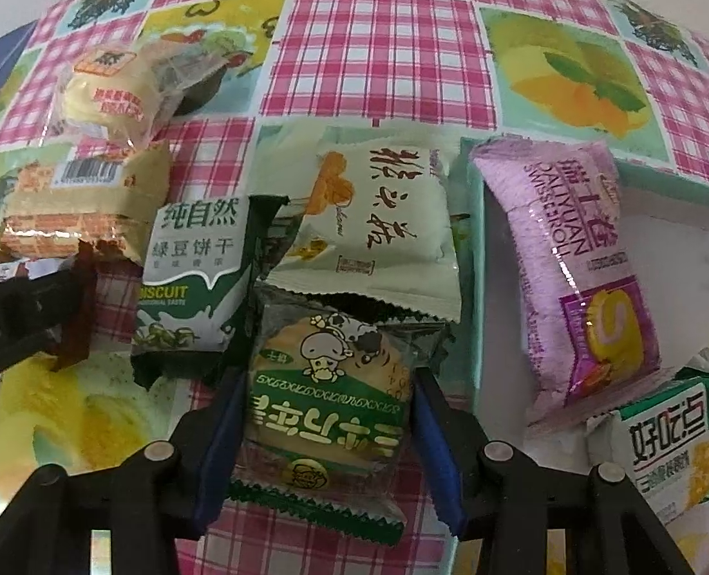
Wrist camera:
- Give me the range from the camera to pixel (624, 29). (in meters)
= 0.208
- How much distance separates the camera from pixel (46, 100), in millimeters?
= 210
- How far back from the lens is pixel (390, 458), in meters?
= 0.106
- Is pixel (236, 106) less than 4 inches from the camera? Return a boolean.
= false
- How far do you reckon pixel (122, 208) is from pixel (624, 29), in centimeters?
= 36.4
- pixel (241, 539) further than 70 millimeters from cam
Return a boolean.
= true
